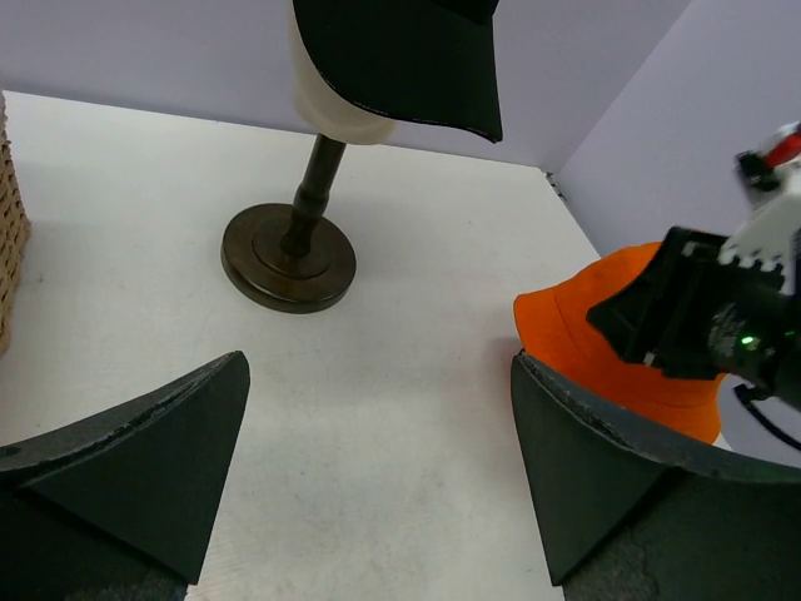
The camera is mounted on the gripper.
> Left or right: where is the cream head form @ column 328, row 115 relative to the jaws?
Left
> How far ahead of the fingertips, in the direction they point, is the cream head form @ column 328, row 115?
22.1 cm
